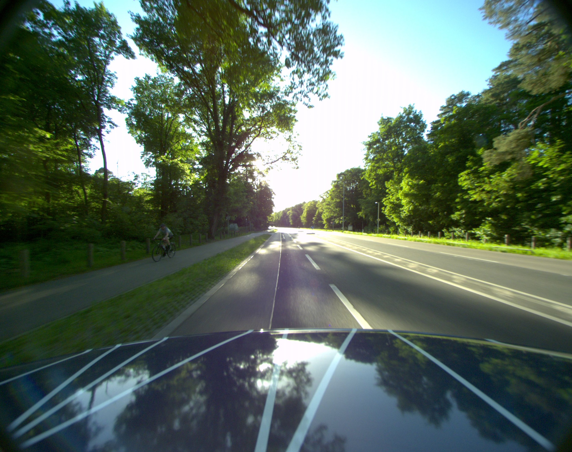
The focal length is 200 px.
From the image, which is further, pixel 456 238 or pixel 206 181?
pixel 206 181

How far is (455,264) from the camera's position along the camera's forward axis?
814 cm

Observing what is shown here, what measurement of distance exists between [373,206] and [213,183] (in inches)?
1188

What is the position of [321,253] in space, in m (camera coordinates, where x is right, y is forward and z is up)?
(2.05, 12.08, -1.50)

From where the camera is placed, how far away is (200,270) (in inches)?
299

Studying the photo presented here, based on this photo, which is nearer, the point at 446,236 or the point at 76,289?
the point at 76,289

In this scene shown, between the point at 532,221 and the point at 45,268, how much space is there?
80.6 feet

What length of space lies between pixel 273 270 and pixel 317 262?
218cm

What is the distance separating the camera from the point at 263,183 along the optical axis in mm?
72427

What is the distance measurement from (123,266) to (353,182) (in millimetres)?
58640

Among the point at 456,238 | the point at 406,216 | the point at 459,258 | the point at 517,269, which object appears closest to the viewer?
the point at 517,269

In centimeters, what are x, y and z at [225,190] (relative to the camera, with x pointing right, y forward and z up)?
(-615, 2005, 378)

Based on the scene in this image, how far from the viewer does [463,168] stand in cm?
1920

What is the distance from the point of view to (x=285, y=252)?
1290 cm

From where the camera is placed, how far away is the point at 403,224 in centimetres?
2774

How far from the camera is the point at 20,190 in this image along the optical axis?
6.96 meters

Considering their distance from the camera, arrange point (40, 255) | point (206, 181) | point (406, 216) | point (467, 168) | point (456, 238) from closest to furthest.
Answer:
1. point (40, 255)
2. point (467, 168)
3. point (456, 238)
4. point (406, 216)
5. point (206, 181)

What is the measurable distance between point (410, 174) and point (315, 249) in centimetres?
1873

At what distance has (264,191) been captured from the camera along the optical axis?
69.8 m

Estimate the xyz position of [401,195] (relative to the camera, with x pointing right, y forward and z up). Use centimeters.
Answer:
(1381, 2430, 394)

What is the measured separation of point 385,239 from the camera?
21.8 metres

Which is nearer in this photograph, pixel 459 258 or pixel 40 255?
pixel 40 255

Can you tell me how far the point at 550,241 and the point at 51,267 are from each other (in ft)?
80.0
